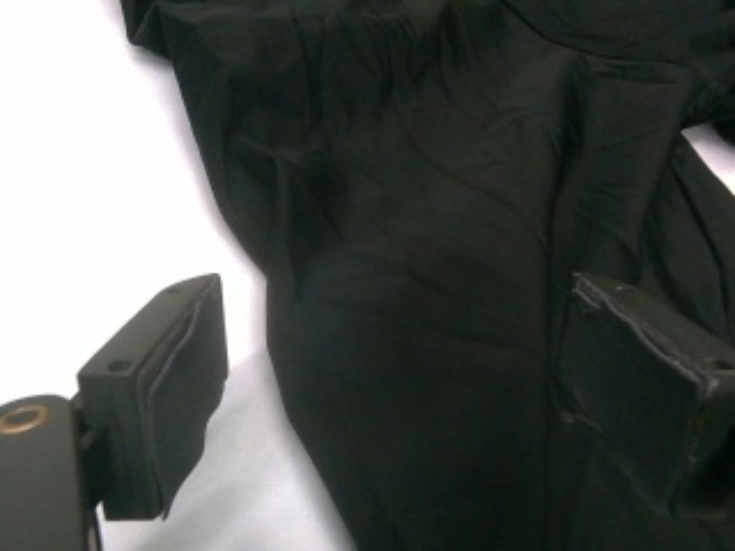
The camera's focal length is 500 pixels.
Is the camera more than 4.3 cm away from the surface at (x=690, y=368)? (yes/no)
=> Yes.
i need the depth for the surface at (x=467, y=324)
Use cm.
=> 14.5 cm.
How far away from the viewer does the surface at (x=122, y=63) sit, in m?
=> 0.176 m.
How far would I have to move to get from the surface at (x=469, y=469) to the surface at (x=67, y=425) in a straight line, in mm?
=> 86 mm.
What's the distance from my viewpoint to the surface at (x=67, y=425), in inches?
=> 2.4 in.
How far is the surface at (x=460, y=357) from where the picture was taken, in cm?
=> 13.5 cm.
